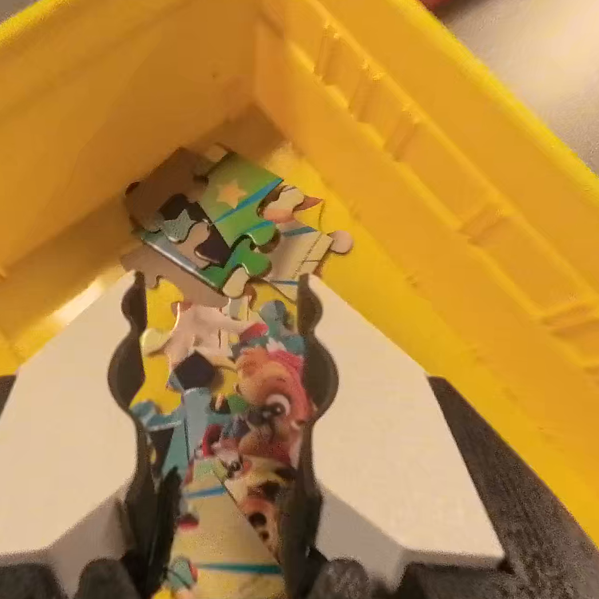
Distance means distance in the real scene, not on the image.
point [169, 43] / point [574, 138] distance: 221 mm
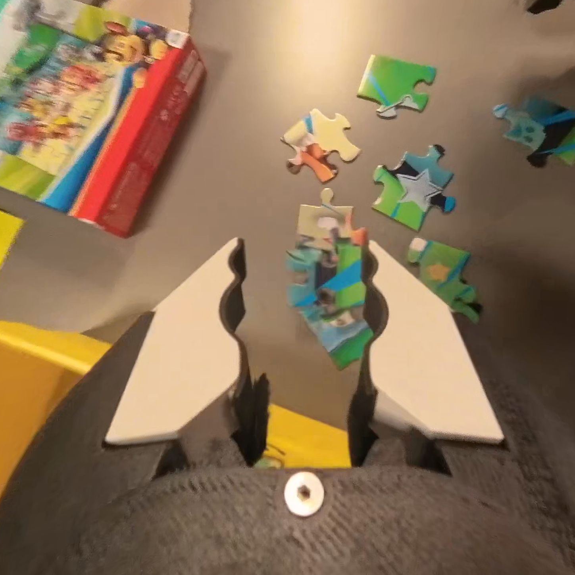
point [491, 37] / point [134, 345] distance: 367 mm
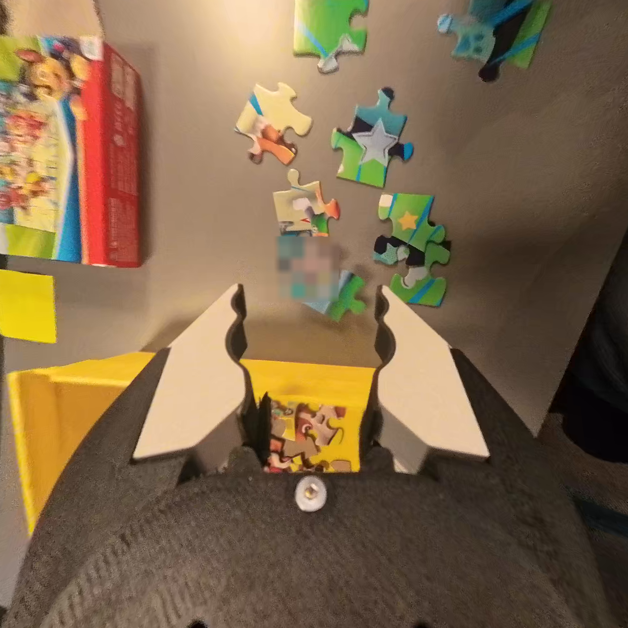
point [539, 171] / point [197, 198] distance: 298 mm
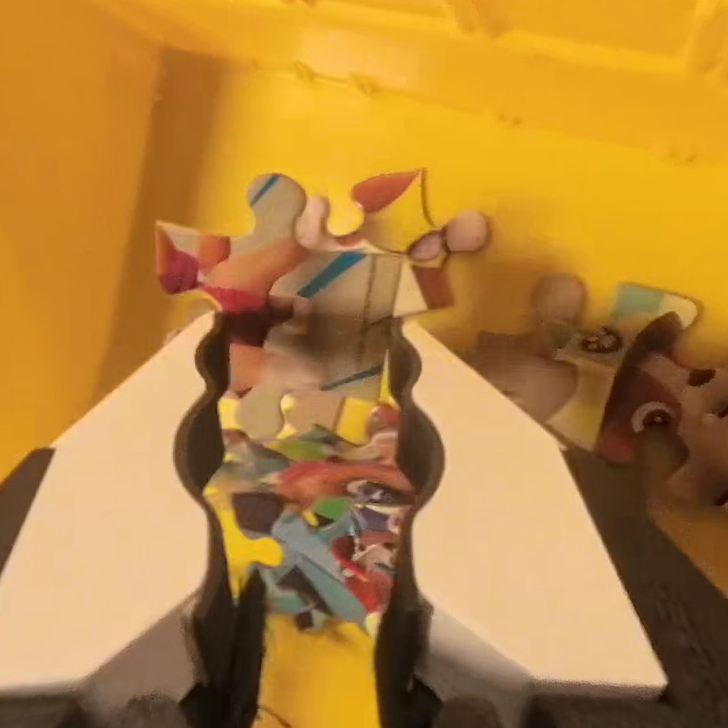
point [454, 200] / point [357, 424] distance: 79 mm
